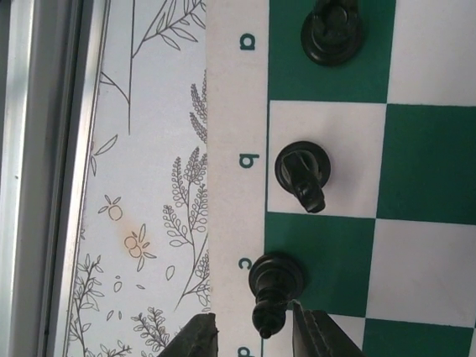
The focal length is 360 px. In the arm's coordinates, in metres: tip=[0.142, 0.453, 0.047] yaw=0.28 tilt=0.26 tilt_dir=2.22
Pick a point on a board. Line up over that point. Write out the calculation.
Board: at (452, 251)
Going straight down, the gripper lands at: (265, 319)
Error right in the picture ~ 0.061 m
Error up in the picture ~ 0.012 m
Picture right, in the arm's axes = (cos(yaw), sin(yaw)) = (cos(0.28), sin(0.28)) = (0.961, 0.276)
Picture up, in the arm's axes = (-sin(yaw), cos(yaw)) = (-0.276, 0.961)
Move = error right * picture right + error up * picture up = 0.061 * (0.961, 0.276) + 0.012 * (-0.276, 0.961) = (0.055, 0.028) m
Target = tip + move = (0.142, 0.453) + (0.055, 0.028) = (0.197, 0.481) m
Distance to move = sqrt(0.055**2 + 0.028**2) = 0.062 m
Lined up before the move (within 0.02 m)? 0.062 >= 0.02, so no
